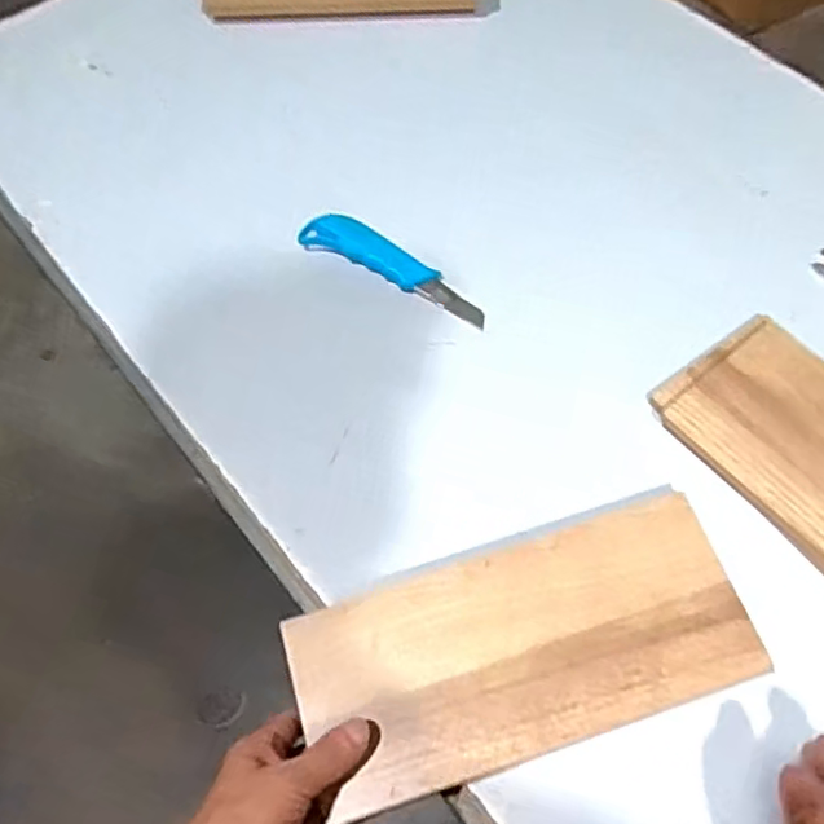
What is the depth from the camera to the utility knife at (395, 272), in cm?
69.2
